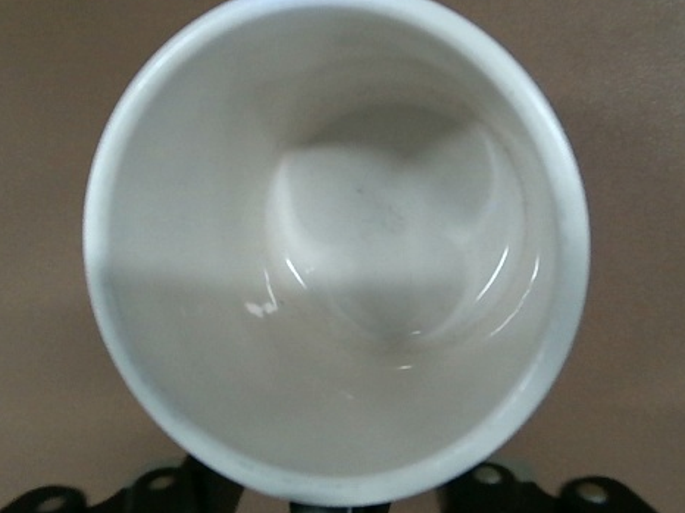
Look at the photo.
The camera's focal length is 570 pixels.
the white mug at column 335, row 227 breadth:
9 centimetres
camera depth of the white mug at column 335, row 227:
18 centimetres
